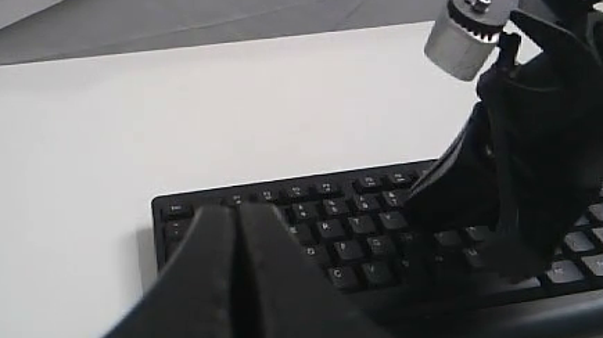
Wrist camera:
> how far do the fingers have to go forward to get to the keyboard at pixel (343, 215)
Approximately 241mm.
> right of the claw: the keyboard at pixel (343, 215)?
yes
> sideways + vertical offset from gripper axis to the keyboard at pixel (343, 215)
Right by 63mm and down by 126mm.
